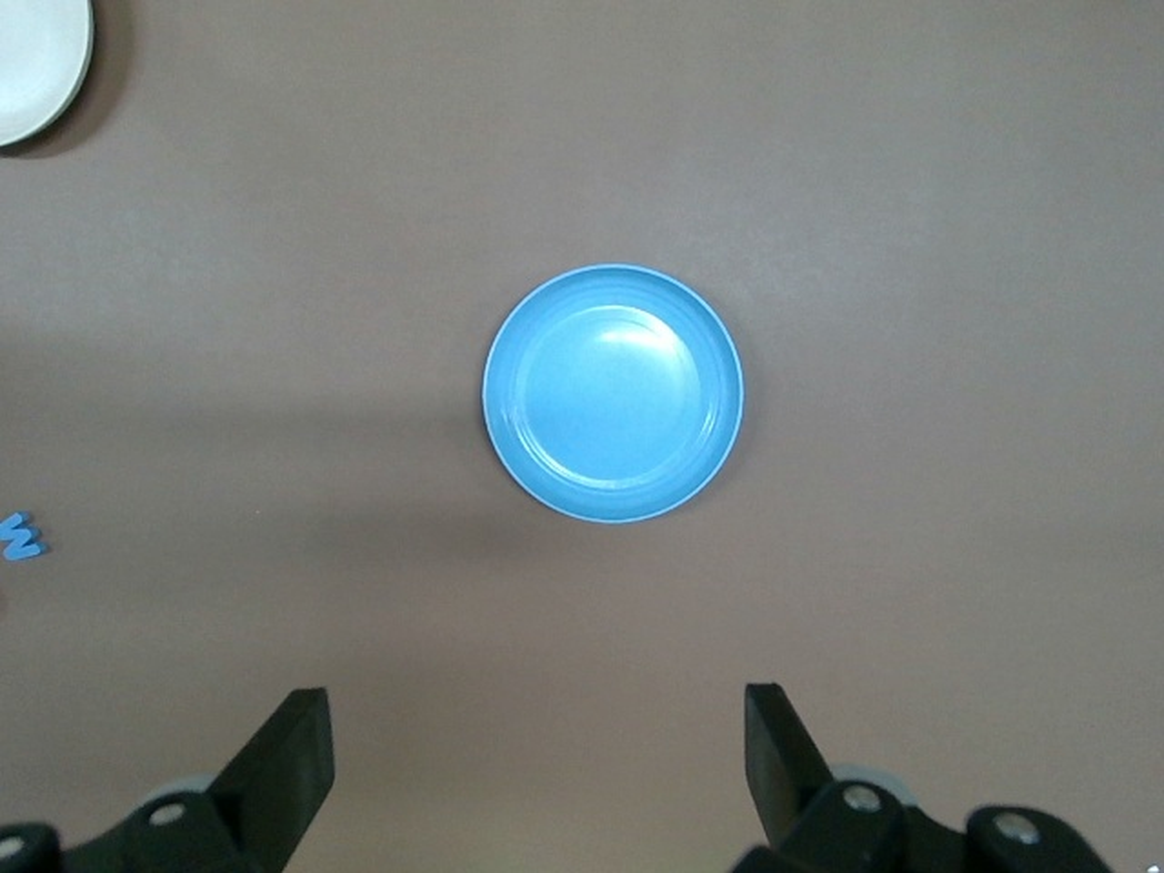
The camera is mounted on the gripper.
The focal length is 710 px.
Operator: What's the blue plate's width?
Robot: Just about 19.8 cm.
